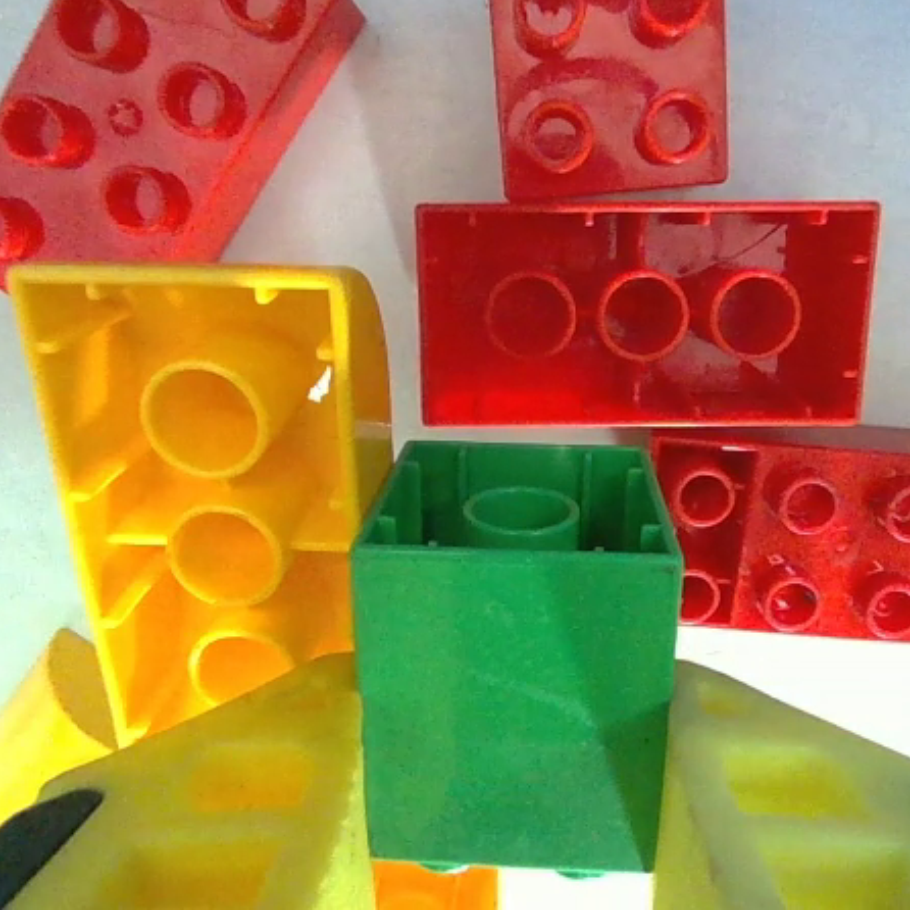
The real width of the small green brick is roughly 3.0 centimetres.
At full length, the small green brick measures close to 4.6 centimetres.
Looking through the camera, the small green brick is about 7.4 centimetres away.
